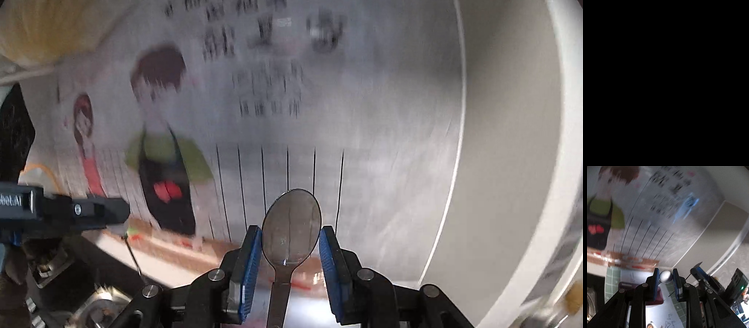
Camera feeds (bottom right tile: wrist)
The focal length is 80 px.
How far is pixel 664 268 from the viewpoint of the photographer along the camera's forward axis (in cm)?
54.2

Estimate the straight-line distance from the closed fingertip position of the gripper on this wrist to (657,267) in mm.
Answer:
392

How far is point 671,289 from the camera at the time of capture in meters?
0.479

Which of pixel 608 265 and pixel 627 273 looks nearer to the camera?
pixel 608 265

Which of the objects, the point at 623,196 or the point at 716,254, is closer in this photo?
the point at 623,196

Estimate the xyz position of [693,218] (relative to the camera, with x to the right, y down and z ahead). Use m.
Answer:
(0.132, -0.144, 0.359)

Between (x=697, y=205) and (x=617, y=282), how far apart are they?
560mm

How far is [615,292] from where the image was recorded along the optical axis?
10.22 inches

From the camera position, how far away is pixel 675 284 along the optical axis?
8.8 centimetres

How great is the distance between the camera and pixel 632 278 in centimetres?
38.3

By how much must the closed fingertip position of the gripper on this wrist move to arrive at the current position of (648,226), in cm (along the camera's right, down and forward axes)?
(-7.7, -12.7, 17.6)

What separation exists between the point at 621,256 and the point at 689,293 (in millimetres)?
388

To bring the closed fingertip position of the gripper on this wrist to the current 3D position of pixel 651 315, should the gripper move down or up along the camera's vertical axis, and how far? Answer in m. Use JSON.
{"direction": "down", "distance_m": 0.302}

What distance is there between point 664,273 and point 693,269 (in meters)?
0.112

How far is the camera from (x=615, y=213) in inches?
8.46

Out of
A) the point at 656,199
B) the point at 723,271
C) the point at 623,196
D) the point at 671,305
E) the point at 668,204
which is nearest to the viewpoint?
the point at 623,196

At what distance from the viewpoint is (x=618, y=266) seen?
1.171 ft

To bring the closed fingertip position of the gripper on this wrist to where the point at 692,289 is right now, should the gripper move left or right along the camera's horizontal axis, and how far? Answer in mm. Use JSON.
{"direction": "right", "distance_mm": 30}

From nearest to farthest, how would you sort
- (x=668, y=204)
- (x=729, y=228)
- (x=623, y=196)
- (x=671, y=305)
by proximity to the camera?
(x=623, y=196) → (x=668, y=204) → (x=729, y=228) → (x=671, y=305)

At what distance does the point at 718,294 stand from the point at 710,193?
43.7 cm

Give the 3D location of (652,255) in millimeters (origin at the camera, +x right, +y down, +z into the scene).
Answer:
(-89, 47, 422)

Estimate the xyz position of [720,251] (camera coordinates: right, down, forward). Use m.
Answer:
(0.274, 0.019, 0.334)

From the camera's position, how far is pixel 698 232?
433 mm

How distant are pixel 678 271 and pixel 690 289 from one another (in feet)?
1.587

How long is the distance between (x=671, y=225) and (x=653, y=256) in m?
0.200

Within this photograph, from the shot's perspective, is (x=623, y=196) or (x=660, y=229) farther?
(x=660, y=229)

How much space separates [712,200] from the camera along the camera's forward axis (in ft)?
1.022
